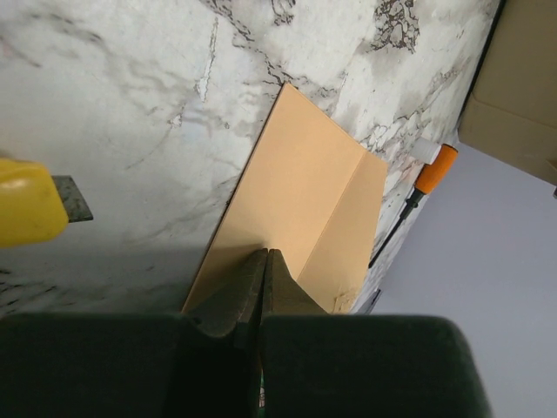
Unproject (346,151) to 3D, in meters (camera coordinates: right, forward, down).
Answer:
(0.033, 0.172, -0.031)

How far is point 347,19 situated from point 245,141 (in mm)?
57

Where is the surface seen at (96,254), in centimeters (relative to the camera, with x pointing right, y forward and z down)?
(-4.3, 7.8, 1.0)

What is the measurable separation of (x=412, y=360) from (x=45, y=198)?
0.187 feet

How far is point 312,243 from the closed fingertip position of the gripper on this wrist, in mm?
53

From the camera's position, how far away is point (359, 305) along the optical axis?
640 millimetres

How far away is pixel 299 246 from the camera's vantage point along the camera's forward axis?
0.184m

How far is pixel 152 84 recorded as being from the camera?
6.8 centimetres

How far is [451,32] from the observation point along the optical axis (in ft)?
0.750

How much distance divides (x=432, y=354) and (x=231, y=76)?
76mm

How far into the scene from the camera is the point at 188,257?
109 millimetres

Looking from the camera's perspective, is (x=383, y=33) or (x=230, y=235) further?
(x=383, y=33)

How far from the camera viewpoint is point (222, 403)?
6.0cm

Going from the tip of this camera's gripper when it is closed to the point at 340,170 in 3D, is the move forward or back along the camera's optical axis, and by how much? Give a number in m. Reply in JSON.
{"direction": "forward", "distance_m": 0.028}

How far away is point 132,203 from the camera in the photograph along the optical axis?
0.080m

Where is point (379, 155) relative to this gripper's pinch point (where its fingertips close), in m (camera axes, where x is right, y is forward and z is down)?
(0.074, 0.086, -0.059)

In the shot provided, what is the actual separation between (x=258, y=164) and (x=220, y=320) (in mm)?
57

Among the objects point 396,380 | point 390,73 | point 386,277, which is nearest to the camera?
point 396,380

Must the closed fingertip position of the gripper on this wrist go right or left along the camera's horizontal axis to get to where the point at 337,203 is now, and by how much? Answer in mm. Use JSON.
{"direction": "right", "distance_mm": 39}

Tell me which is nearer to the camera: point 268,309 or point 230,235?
point 268,309

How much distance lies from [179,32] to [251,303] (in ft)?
0.209

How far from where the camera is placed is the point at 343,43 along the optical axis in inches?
4.77

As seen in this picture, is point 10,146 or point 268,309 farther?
point 268,309

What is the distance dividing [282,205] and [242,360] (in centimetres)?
8.7

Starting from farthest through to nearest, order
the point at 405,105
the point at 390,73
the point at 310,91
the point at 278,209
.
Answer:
1. the point at 405,105
2. the point at 390,73
3. the point at 278,209
4. the point at 310,91

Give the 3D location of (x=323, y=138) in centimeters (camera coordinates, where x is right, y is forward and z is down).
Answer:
(1.8, 14.5, -3.1)

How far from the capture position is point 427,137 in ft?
1.152
